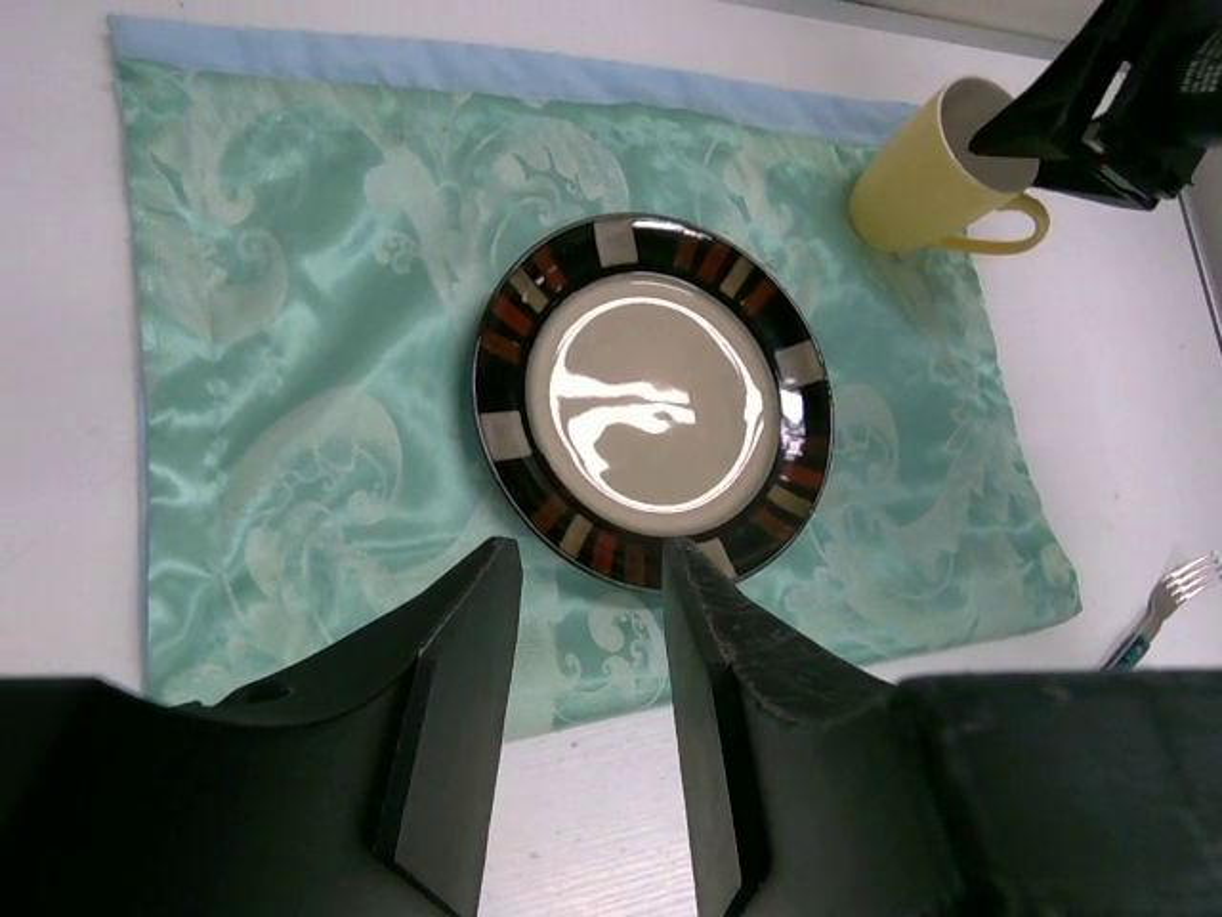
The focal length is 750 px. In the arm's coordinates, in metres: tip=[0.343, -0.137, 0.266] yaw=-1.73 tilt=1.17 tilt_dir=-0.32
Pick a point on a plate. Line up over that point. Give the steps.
Plate: pixel (655, 396)
Going straight down, the gripper lands at: (436, 619)
Gap right in the image: about 0.117 m
Gap up in the image: about 0.127 m
Image right, in the arm's axes = (cos(yaw), sin(yaw)) = (cos(-1.73), sin(-1.73)) = (-0.159, -0.987)
Image up, in the arm's axes = (-sin(yaw), cos(yaw)) = (0.987, -0.159)
Move = gap right * image right + gap up * image up = 0.117 * (-0.159, -0.987) + 0.127 * (0.987, -0.159) = (0.107, -0.136) m
New position = tip + move = (0.343, -0.137) + (0.107, -0.136) = (0.450, -0.273) m
Length of the move = sqrt(0.107^2 + (-0.136)^2) = 0.173 m
Lined up to begin with (within 0.02 m)? 0.173 >= 0.02, so no
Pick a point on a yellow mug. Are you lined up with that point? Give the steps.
Yellow mug: pixel (927, 186)
Going straight down, the gripper lands at: (436, 619)
Gap right in the image: about 0.275 m
Gap up in the image: about 0.261 m
Image right, in the arm's axes = (cos(yaw), sin(yaw)) = (cos(-1.73), sin(-1.73)) = (-0.159, -0.987)
Image up, in the arm's axes = (-sin(yaw), cos(yaw)) = (0.987, -0.159)
Move = gap right * image right + gap up * image up = 0.275 * (-0.159, -0.987) + 0.261 * (0.987, -0.159) = (0.214, -0.313) m
New position = tip + move = (0.343, -0.137) + (0.214, -0.313) = (0.557, -0.450) m
Length of the move = sqrt(0.214^2 + (-0.313)^2) = 0.379 m
Lined up (within 0.02 m)? 0.379 >= 0.02, so no
